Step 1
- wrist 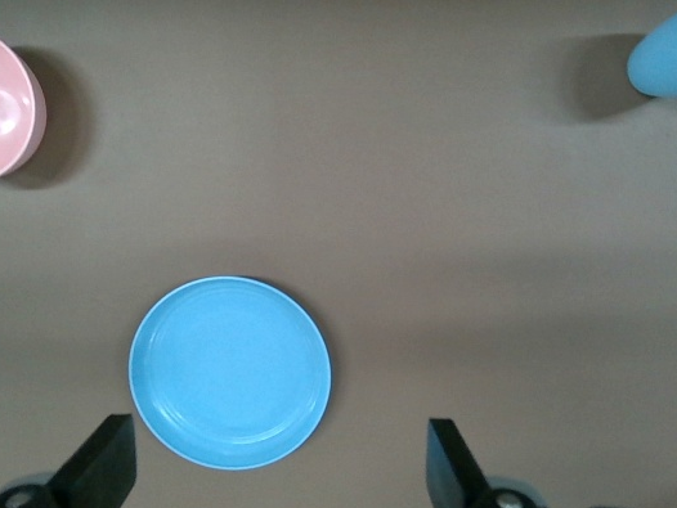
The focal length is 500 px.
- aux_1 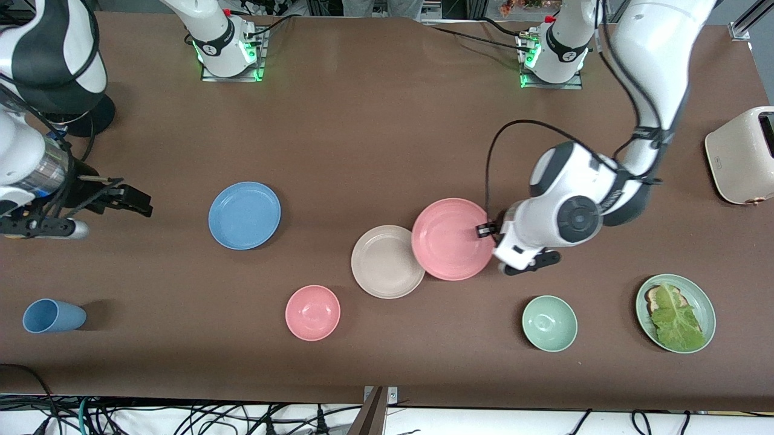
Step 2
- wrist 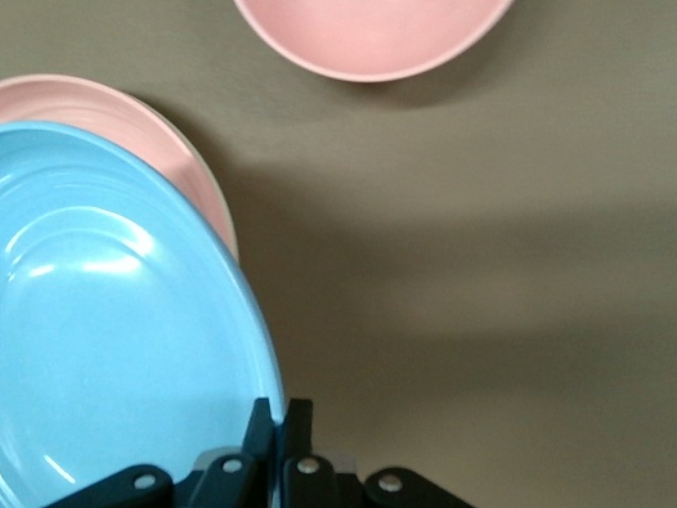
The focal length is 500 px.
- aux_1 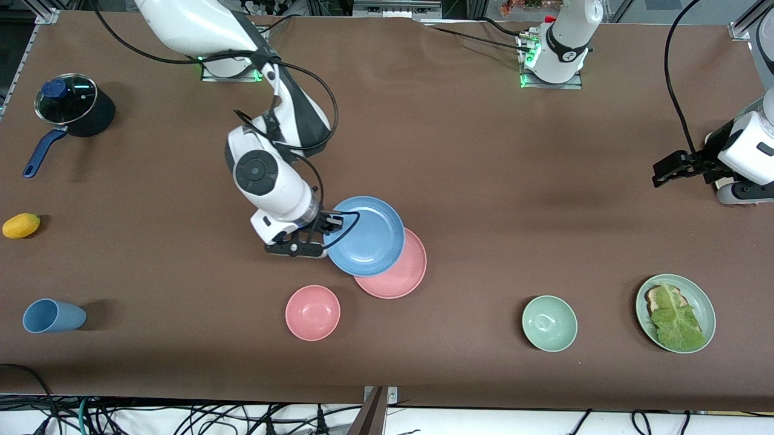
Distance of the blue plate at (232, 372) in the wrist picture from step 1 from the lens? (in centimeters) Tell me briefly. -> About 50.6 centimetres from the camera.
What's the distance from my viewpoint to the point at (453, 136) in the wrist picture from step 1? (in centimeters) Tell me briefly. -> Approximately 47.7 centimetres.
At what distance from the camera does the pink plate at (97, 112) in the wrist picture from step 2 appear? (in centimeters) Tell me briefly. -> The depth is 26.4 centimetres.
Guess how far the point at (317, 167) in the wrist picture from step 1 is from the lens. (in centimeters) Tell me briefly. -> Somewhere near 48.0 centimetres.
